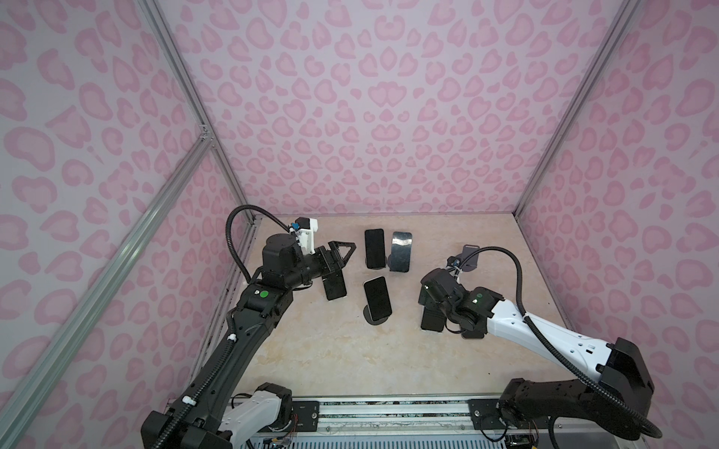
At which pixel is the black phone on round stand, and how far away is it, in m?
(376, 290), 0.837 m
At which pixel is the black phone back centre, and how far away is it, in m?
(375, 240), 0.995 m
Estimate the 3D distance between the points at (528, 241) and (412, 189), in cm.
55.2
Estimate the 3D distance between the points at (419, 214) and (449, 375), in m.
0.67
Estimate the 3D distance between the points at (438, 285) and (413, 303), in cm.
36.6
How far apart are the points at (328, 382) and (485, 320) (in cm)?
50.3
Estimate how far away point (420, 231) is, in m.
1.17
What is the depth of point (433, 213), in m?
1.26
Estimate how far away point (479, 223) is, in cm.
120.9
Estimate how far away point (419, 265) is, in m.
1.06
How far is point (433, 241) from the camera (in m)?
1.15
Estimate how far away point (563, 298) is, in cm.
101.4
